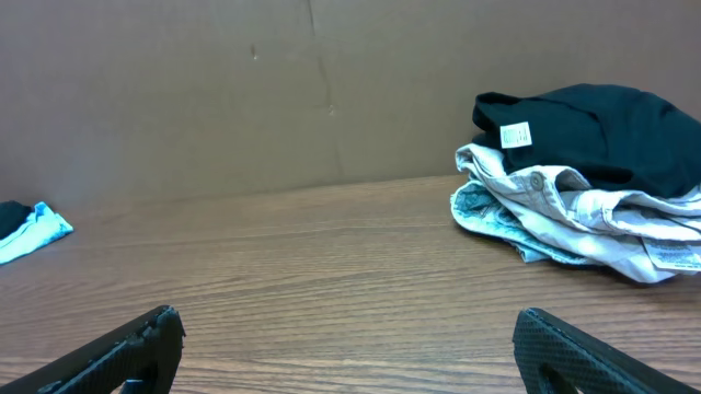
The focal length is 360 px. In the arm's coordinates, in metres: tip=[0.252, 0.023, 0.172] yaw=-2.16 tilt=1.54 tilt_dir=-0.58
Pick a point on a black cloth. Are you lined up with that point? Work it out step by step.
Black cloth: pixel (609, 130)
Going straight down, the gripper lands: below the picture
Offset right in the picture ≈ 0.282 m
Offset up in the picture ≈ 0.320 m
Picture right, in the arm's axes = (cos(yaw), sin(yaw)) = (cos(-2.16), sin(-2.16)) = (-0.556, -0.831)
Picture up, in the arm's axes = (-sin(yaw), cos(yaw)) = (0.831, -0.556)
Move = offset right × picture right + offset up × picture up = 0.282 × (-0.556, -0.831) + 0.320 × (0.831, -0.556) = (0.109, -0.412) m
New position = tip + move = (0.252, 0.023) + (0.109, -0.412) = (0.361, -0.389) m
Distance to move = √(0.109² + (-0.412)²) = 0.426 m
Lined up (within 0.02 m)? 0.426 ≥ 0.02, so no
